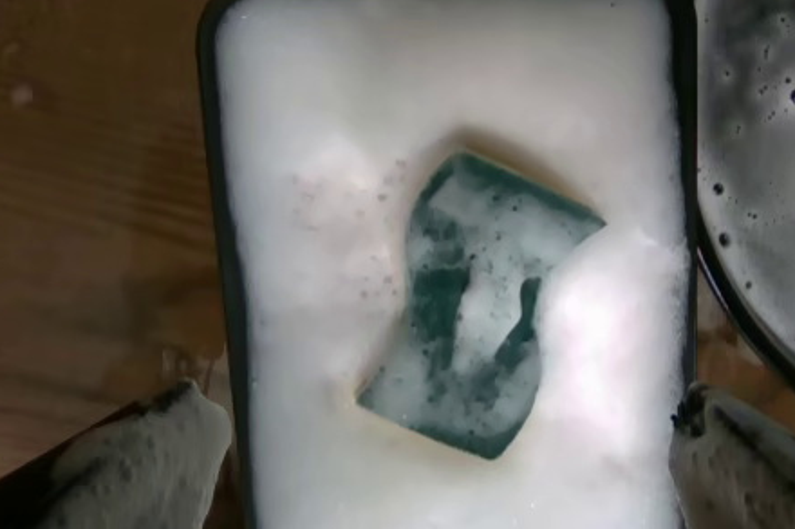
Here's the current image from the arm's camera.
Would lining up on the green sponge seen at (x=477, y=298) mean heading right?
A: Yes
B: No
A

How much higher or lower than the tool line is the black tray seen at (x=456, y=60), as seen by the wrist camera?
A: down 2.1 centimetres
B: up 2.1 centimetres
B

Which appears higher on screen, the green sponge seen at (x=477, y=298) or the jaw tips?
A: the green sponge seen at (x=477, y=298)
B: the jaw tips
A

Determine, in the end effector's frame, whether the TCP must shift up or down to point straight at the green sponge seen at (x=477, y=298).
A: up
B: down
B

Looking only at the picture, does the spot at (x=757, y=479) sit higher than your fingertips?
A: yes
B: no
B

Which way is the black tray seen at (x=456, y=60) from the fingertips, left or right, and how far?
right 0.6 centimetres

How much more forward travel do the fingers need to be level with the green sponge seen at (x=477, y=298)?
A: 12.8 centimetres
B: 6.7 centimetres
A

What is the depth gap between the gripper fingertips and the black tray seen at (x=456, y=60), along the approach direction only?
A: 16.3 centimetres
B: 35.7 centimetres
A

